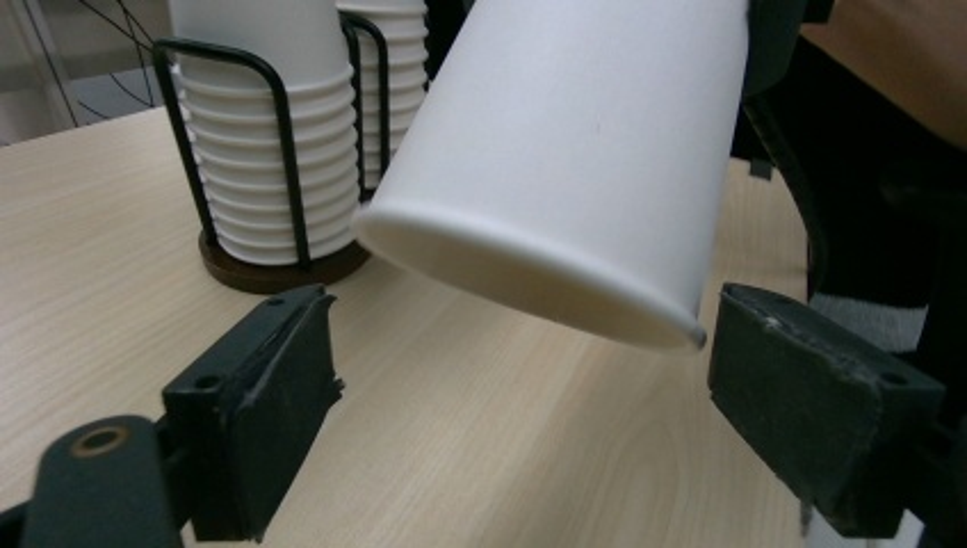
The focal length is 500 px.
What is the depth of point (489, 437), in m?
0.213
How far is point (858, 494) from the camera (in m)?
0.065
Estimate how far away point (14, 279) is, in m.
0.264
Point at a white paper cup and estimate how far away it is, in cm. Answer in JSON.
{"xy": [546, 204], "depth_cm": 8.0}
